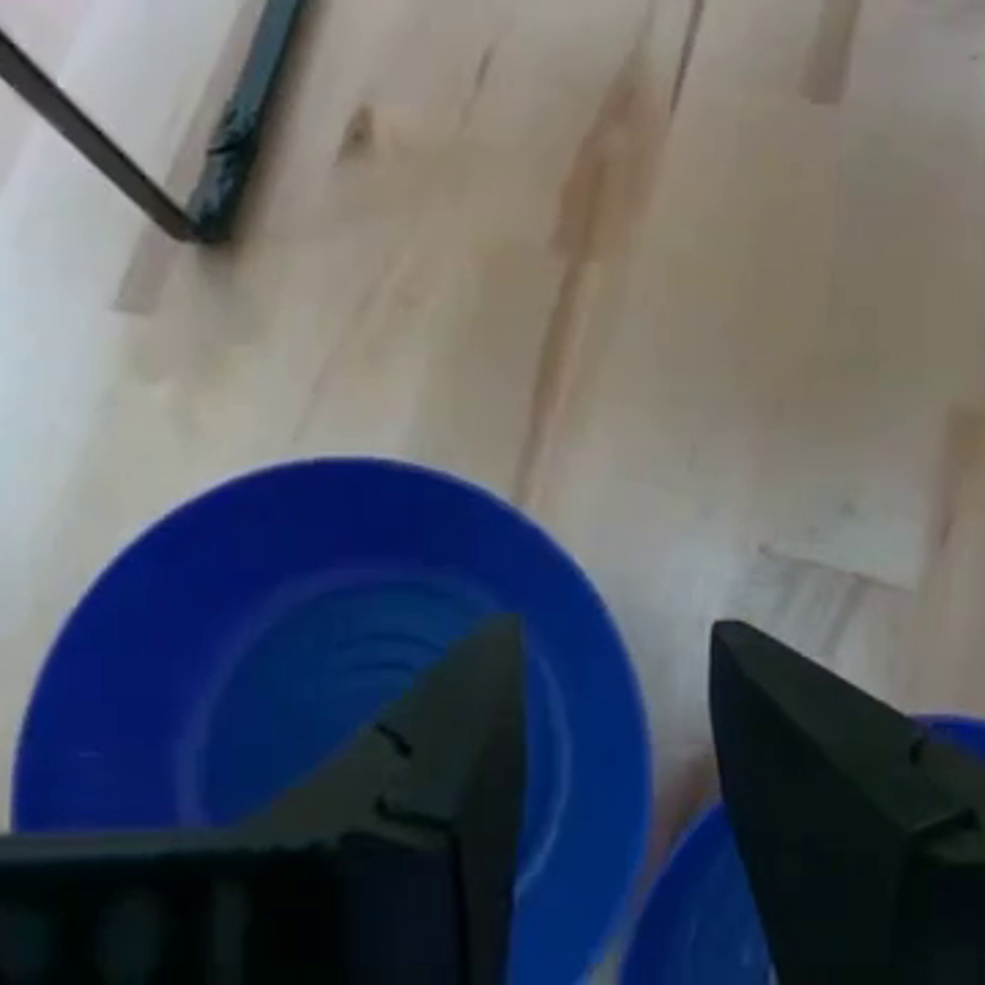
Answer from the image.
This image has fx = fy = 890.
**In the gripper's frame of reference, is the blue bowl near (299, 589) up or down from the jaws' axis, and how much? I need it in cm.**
Down 3.9 centimetres

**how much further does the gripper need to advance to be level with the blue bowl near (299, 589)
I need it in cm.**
9.9 centimetres

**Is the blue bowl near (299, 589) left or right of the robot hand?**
Left

